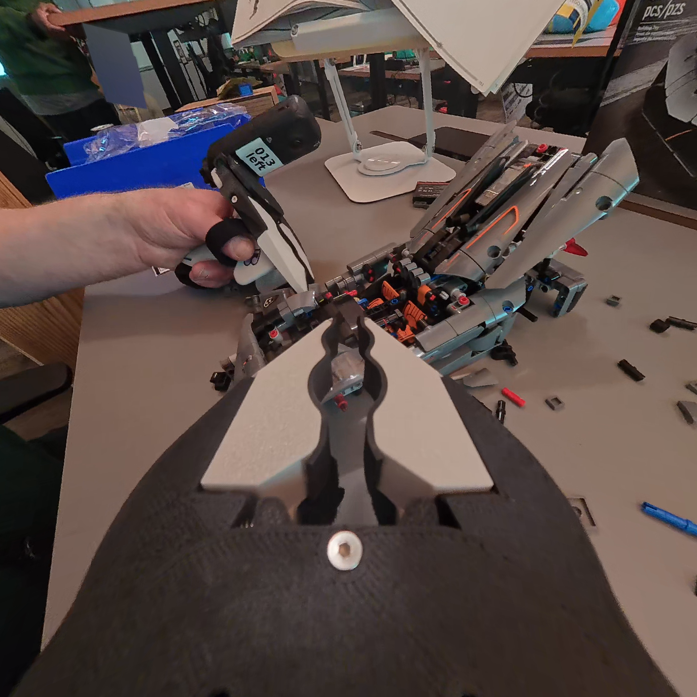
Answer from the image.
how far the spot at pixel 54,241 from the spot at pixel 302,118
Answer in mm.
The vector from the spot at pixel 54,241 to the spot at pixel 302,118 has a length of 251 mm.
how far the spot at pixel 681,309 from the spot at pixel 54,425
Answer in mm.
The vector from the spot at pixel 681,309 to the spot at pixel 54,425 has a length of 1825 mm.
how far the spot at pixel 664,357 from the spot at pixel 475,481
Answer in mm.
The vector from the spot at pixel 664,357 to the spot at pixel 475,481 has a length of 239 mm.
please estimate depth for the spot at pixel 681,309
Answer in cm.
Looking through the camera, the spot at pixel 681,309 is about 22.8 cm away.
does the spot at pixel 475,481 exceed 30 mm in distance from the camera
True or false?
true
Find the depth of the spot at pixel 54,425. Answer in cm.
The spot at pixel 54,425 has a depth from the camera of 122.4 cm.
